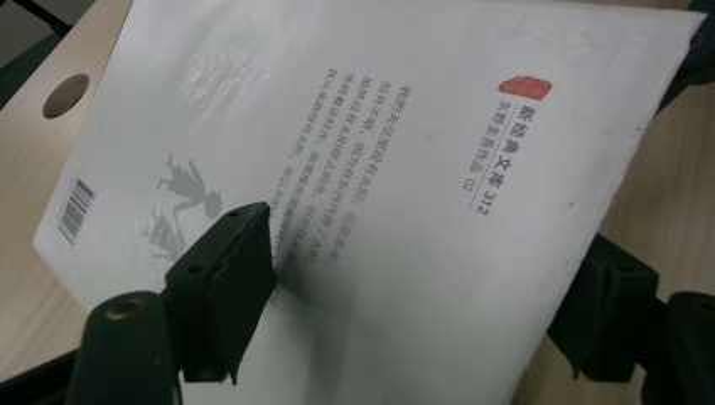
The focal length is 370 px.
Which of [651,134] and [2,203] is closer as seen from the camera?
[651,134]

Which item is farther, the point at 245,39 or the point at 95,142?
the point at 95,142

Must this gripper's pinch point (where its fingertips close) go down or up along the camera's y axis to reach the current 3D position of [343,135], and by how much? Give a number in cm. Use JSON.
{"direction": "up", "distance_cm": 2.7}

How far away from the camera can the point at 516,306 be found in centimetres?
7.6

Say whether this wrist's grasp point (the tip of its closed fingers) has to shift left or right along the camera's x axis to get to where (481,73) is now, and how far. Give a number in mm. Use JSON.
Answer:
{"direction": "right", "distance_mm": 22}

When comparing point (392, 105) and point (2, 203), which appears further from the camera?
point (2, 203)

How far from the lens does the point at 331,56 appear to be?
118 mm

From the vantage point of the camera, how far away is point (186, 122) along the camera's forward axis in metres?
0.142

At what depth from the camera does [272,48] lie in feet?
0.417

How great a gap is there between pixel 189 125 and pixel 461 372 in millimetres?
125

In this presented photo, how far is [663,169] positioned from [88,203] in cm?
24.8

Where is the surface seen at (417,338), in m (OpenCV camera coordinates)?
(0.014, 0.033, 0.089)

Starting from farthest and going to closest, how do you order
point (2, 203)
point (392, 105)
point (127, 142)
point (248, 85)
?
point (2, 203)
point (127, 142)
point (248, 85)
point (392, 105)

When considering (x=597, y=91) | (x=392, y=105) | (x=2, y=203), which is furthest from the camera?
(x=2, y=203)

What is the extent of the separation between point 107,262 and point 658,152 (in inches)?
9.19

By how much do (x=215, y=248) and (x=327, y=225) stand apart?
0.126 feet

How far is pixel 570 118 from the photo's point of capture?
0.268 feet

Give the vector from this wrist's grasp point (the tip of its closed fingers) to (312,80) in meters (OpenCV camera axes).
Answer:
(-0.024, -0.048, 0.006)

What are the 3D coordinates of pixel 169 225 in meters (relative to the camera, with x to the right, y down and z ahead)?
(-0.069, 0.008, 0.134)

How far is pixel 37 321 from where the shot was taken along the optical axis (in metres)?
0.207

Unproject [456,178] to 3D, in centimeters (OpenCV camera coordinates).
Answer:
(2.4, -0.6, 9.1)

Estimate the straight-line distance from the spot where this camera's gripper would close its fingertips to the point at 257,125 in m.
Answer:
0.052

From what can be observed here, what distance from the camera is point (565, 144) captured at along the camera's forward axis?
8.1 cm

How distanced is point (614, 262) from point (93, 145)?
214 millimetres

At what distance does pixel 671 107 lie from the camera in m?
0.147

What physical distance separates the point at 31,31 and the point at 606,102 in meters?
1.404

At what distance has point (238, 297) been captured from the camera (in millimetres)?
73
